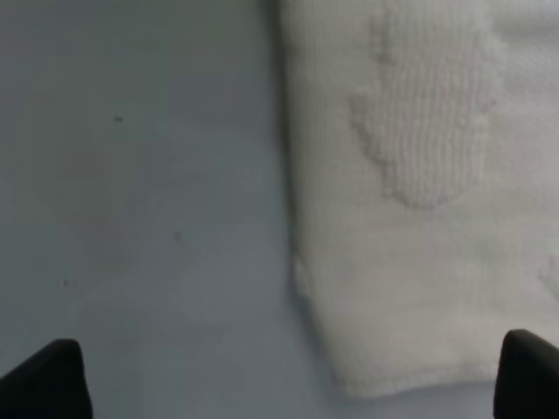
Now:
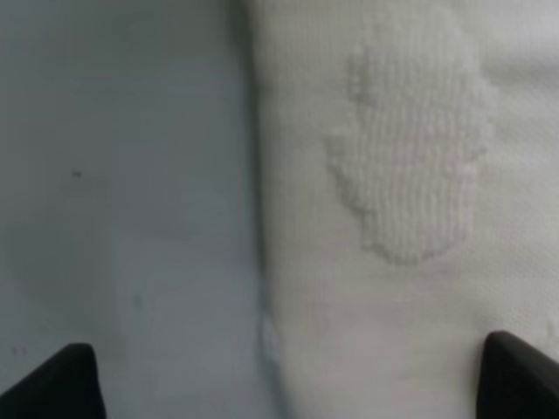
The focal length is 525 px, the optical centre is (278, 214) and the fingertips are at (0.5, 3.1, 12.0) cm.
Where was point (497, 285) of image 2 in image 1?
[505, 224]
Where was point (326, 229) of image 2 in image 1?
[350, 179]
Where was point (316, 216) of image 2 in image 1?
[342, 168]
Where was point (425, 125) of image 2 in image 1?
[441, 81]
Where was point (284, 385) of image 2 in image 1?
[313, 316]
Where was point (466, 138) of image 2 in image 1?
[479, 91]
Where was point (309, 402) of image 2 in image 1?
[336, 330]
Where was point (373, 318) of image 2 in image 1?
[392, 256]
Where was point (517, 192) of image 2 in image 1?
[524, 139]
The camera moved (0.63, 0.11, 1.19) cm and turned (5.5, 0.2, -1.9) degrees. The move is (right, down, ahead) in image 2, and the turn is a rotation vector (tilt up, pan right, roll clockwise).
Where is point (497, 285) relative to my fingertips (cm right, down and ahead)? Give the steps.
Same point in image 1: (505, 224)
Lens distortion: small
Corrected for the turn = (505, 224) rotated by (-5.5, -0.2, 1.9) degrees = (503, 282)
Shift in x = 503 - 497 = 6 px, too small to triangulate
Depth by eye ≈ 11.3 cm
Right of the camera = (x - centre x) · depth / focal length = (497 - 278) · 11.3 / 525 = 4.7 cm
Down from the camera = (y - centre y) · depth / focal length = (285 - 214) · 11.3 / 525 = 1.5 cm
From the fingertips = (right, down, depth) - fingertips = (4.7, 1.5, 11.3) - (0.5, 3.1, 12.0) = (4.2, -1.6, -0.7) cm
Would closing now pinch that exact spot? maybe
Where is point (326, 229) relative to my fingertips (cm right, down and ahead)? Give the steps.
Same point in image 1: (350, 179)
Lens distortion: small
Corrected for the turn = (350, 179) rotated by (-5.5, -0.2, 1.9) degrees = (348, 232)
Shift in x = 348 - 326 = 22 px
Pixels from centre = 348 - 278 = 70 px
Depth = (focal length · move right - pixels from centre · move ahead) / shift = (525 · 0.63 - 70 · 1.19) / 22 = (330.75 - 83.3) / 22 = 247.45 / 22 = 11.2 cm
Right of the camera = (x - centre x) · depth / focal length = (326 - 278) · 11.2 / 525 = 1.0 cm
Down from the camera = (y - centre y) · depth / focal length = (229 - 214) · 11.2 / 525 = 0.3 cm
From the fingertips = (right, down, depth) - fingertips = (1.0, 0.3, 11.2) - (0.5, 3.1, 12.0) = (0.5, -2.8, -0.8) cm
Would closing now pinch that exact spot? no
